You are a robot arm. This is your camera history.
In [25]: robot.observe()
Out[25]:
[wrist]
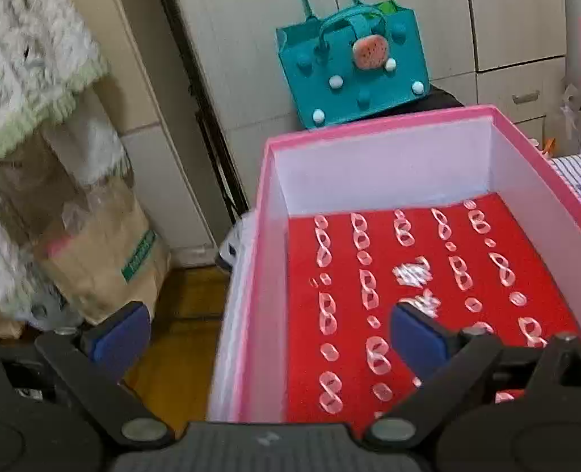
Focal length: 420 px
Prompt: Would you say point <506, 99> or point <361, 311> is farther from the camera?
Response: Point <506, 99>

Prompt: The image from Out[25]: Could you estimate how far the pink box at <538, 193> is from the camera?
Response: 10.7 in

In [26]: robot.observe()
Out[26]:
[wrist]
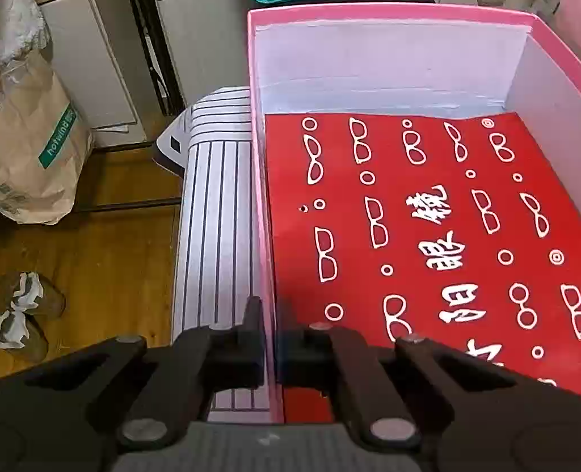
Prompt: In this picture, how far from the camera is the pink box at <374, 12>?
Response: 9.3 in

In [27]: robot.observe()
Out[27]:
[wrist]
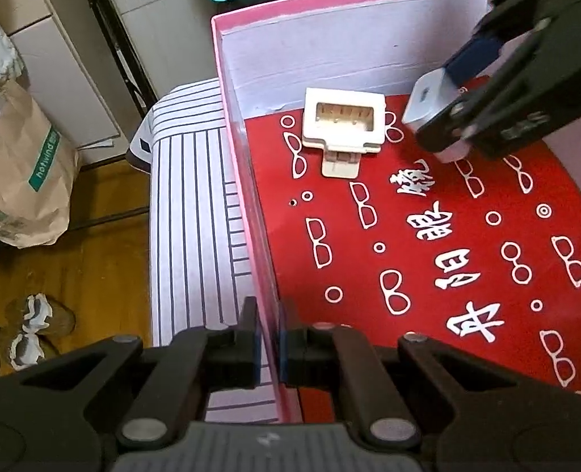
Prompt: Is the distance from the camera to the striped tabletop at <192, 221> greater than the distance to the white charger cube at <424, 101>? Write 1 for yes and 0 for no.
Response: 1

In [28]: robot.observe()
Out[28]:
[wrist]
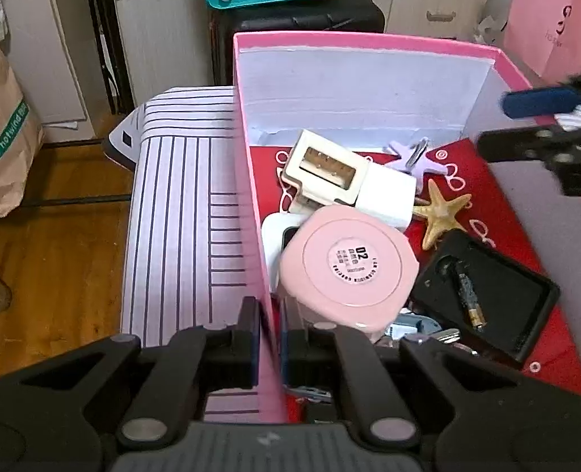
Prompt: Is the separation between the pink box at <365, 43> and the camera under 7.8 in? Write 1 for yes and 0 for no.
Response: 0

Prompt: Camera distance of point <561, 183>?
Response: 6.4 in

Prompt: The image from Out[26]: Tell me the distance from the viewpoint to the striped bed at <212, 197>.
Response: 11.2 in

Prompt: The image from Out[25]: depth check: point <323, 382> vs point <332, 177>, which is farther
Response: Point <332, 177>

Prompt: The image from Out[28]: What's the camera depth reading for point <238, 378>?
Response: 3.9 in

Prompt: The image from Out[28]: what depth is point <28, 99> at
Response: 40.2 in

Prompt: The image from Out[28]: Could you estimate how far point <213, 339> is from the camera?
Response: 4.0 in

